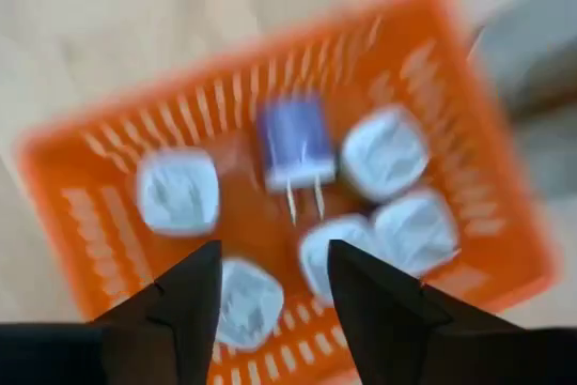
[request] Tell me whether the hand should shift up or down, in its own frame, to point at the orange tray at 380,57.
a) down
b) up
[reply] b
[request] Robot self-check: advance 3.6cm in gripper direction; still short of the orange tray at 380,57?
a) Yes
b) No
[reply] a
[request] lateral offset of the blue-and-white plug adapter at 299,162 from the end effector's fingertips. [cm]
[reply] Right by 1.3cm
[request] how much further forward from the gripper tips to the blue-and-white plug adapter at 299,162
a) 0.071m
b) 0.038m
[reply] b
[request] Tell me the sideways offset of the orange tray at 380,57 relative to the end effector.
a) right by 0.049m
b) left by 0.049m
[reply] a
